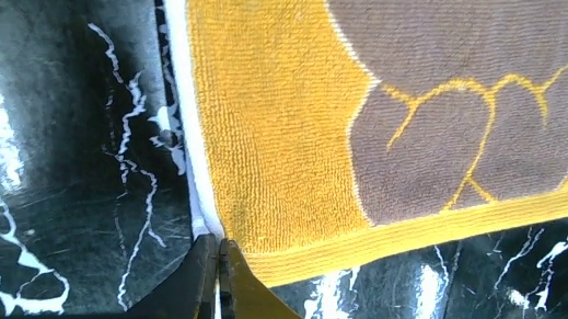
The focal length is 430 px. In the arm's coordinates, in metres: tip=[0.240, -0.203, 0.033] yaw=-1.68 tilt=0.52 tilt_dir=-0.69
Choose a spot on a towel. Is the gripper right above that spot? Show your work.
Towel: at (374, 79)
Spot straight below the gripper: (216, 245)
Gap right in the image ≈ 0.060 m
Gap up in the image ≈ 0.055 m
Image right, in the arm's axes = (cos(yaw), sin(yaw)) = (cos(-1.68), sin(-1.68)) = (-0.109, -0.994)
Image up, in the arm's axes = (-sin(yaw), cos(yaw)) = (0.994, -0.109)
Move = gap right × image right + gap up × image up = 0.060 × (-0.109, -0.994) + 0.055 × (0.994, -0.109) = (0.048, -0.066) m
Goal = tip + move = (0.240, -0.203) + (0.048, -0.066) = (0.288, -0.269) m
Distance to move = √(0.048² + (-0.066)²) = 0.082 m
Lined up (within 0.02 m)? 0.082 ≥ 0.02, so no
